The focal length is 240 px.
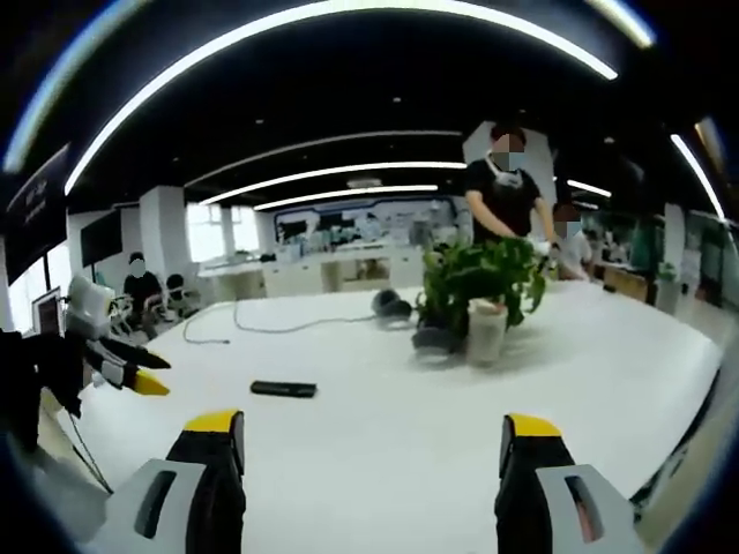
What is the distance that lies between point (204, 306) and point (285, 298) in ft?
7.844

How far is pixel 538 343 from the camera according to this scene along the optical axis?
1.726ft

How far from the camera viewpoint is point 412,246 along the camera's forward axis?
2930 mm

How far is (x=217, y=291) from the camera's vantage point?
2.906 m

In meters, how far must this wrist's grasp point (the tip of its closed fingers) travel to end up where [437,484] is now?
0.222

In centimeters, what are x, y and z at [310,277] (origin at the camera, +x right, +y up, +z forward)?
(-70.8, 23.9, 278.1)

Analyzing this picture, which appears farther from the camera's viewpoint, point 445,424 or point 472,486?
point 445,424

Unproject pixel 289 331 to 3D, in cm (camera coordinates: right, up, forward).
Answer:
(-27.1, -11.2, 77.6)

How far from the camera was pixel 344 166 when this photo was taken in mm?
3810

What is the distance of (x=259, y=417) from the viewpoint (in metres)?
0.378

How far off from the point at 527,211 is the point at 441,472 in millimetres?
1365

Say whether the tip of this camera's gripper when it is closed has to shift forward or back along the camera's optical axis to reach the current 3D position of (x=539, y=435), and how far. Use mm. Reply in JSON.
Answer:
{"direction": "back", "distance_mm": 57}

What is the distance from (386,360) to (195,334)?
77.8 cm

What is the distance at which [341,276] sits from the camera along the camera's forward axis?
3.586 meters

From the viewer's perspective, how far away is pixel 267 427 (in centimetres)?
35.3

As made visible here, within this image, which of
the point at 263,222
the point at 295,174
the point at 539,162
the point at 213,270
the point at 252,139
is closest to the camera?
the point at 539,162

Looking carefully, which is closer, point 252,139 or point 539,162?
point 539,162

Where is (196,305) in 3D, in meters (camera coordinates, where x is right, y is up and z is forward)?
(-2.322, -0.095, 2.667)

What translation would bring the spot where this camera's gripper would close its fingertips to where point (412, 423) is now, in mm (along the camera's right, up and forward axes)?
(57, -147, 228)

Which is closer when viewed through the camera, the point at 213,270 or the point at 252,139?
the point at 252,139

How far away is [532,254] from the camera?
46.5 cm

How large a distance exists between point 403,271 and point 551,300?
201.9 centimetres

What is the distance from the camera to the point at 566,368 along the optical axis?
399mm

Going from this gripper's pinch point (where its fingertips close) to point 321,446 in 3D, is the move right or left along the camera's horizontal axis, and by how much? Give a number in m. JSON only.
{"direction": "left", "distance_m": 0.086}

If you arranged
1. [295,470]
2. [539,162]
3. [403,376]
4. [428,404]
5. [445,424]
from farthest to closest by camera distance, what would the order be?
[539,162] → [403,376] → [428,404] → [445,424] → [295,470]

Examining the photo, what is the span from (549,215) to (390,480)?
1.462 metres

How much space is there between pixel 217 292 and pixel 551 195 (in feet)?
14.842
